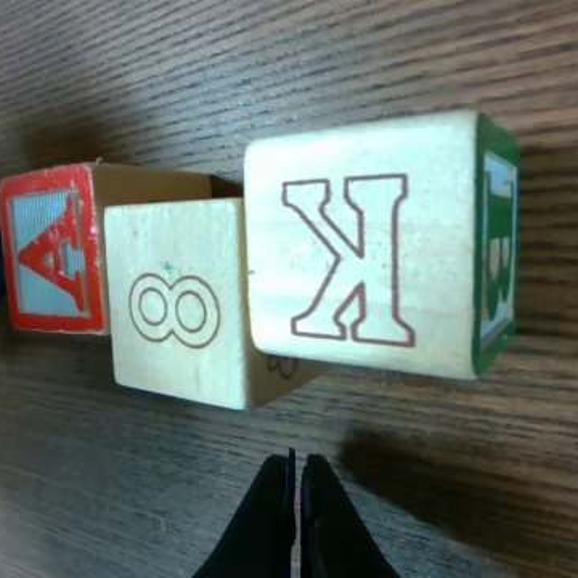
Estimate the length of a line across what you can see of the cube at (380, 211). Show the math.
Actual size ≈ 2.8 cm
Edge pixels: (376, 366), (383, 122)
Apparent size = √((383 - 376)² + (366 - 122)²) = 244 px
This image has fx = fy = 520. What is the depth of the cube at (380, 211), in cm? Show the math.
Depth = focal length · actual size / apparent size = 520 · 2.8 / 244 = 6.0 cm
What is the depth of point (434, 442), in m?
0.09
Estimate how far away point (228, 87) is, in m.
0.10
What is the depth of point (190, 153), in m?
0.11
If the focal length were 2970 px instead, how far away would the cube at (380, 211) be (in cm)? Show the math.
Depth = focal length · actual size / apparent size = 2970 · 2.8 / 244 = 34.1 cm
